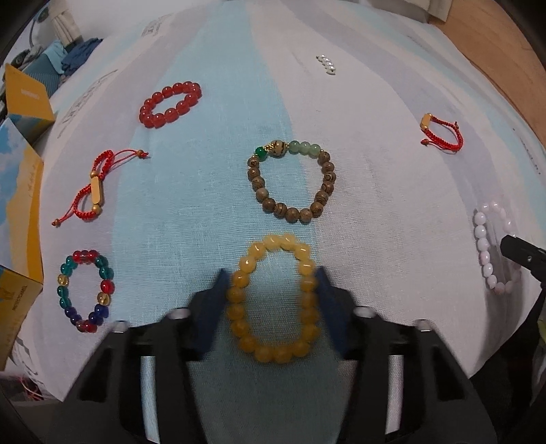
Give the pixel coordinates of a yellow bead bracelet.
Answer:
(273, 297)

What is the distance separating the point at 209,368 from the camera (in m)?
0.093

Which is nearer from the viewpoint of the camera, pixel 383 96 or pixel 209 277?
pixel 209 277

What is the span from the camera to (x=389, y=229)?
12.2 cm

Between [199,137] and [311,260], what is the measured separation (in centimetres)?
12.8

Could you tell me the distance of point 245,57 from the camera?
0.225 metres

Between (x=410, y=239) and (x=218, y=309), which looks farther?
(x=410, y=239)

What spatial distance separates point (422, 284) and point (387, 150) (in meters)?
0.109

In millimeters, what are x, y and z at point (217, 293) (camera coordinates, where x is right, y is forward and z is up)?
(-26, 94, -33)

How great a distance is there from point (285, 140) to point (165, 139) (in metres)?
0.104

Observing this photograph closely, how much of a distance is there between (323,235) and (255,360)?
0.266ft

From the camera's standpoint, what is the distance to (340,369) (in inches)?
3.61

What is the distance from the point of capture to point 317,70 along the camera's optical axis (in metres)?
0.202

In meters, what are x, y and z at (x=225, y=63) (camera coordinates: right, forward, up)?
(-0.063, 0.218, 0.218)

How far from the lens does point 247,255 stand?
117mm

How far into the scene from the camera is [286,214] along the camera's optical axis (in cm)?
12.4

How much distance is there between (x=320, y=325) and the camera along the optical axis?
0.102 metres
